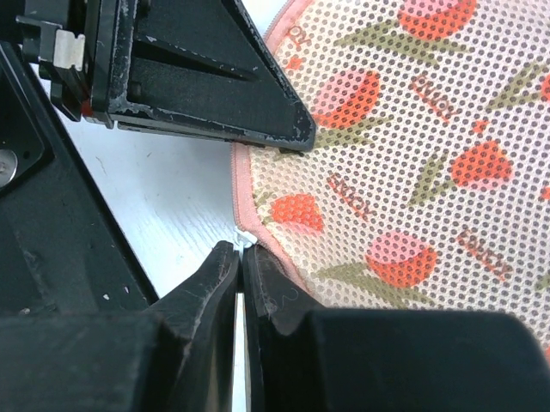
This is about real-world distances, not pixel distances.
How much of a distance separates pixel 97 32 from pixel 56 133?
18.7 centimetres

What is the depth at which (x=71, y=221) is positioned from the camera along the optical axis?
242mm

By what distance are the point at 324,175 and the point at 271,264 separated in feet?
0.181

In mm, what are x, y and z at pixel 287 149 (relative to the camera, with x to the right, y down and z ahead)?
(5, -23, 155)

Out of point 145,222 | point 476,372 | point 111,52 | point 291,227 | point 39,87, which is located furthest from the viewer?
point 39,87

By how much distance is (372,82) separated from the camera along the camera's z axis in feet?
0.524

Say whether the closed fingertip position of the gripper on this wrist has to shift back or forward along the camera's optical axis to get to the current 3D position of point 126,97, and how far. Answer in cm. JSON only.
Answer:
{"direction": "back", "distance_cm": 3.7}

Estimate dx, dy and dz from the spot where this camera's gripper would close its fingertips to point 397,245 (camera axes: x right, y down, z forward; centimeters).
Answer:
(6.3, -0.2, 0.5)

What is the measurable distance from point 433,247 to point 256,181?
7.6 cm

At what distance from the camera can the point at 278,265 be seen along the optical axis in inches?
4.55

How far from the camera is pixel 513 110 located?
0.156 meters

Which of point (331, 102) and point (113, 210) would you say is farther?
point (113, 210)

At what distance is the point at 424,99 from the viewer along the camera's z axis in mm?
159

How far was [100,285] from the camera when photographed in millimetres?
229

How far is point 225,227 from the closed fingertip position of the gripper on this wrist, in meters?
0.077

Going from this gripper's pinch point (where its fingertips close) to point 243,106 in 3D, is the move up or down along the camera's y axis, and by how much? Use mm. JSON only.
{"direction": "up", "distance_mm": 56}

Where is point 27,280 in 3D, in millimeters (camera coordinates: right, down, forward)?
(-167, 50, 237)

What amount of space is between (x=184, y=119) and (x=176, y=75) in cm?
1.8

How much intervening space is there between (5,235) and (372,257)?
24.8 centimetres

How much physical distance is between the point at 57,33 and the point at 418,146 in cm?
13.4

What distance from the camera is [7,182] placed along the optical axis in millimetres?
252

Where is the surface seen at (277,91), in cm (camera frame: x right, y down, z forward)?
(0.1, -4.5, 14.7)

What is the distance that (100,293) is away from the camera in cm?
22.7

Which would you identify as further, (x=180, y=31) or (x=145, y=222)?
(x=145, y=222)

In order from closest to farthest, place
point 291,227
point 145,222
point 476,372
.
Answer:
point 476,372 < point 291,227 < point 145,222

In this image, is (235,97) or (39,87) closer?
(235,97)

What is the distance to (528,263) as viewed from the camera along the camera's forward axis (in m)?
0.156
